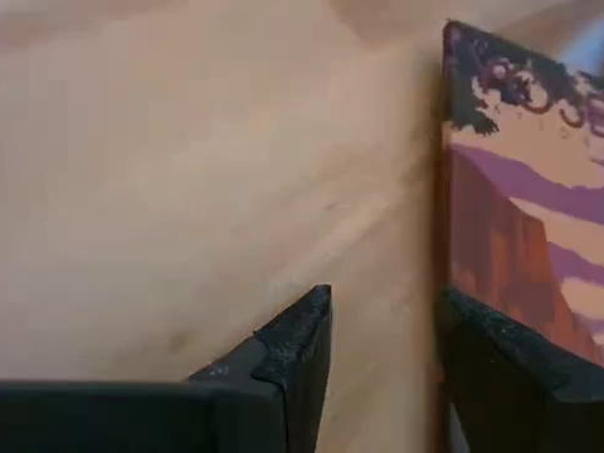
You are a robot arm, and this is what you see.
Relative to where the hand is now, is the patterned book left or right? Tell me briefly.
Looks like right.
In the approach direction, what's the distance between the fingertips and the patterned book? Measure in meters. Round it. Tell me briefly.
0.04m along the approach axis.
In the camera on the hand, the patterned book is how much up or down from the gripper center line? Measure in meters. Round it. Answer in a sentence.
You need 0.01m up.
